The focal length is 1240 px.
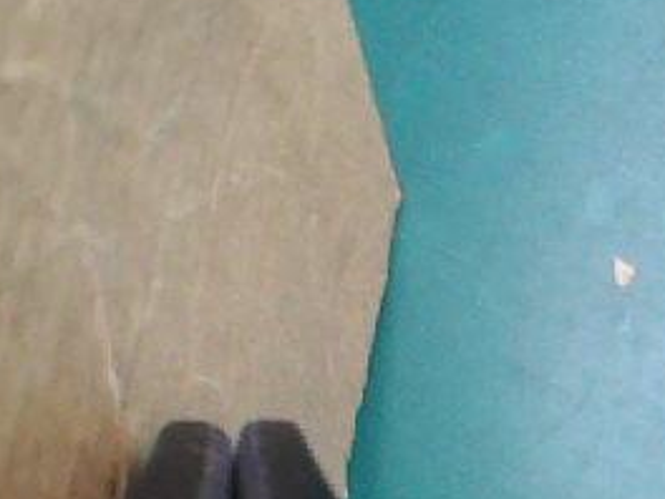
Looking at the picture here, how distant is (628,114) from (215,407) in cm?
12.0

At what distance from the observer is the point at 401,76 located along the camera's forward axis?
0.820ft

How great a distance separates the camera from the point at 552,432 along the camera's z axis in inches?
8.96

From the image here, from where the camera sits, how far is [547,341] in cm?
23.1

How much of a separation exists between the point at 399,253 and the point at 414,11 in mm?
50

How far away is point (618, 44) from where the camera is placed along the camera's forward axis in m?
0.24

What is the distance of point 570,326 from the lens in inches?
9.10

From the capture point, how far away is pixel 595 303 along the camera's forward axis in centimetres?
23.1

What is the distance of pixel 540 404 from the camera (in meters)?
0.23

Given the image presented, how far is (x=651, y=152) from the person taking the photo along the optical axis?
9.22 inches

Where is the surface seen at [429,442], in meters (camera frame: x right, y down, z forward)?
(0.017, 0.035, 0.233)

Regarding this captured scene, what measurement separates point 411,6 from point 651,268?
7.0cm

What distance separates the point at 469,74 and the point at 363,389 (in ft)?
0.21

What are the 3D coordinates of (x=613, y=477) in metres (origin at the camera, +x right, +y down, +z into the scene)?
(0.048, 0.039, 0.223)

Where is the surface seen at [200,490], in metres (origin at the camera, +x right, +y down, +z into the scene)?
(-0.011, 0.020, 0.102)

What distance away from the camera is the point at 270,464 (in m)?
0.11

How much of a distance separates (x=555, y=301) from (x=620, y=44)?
0.166ft
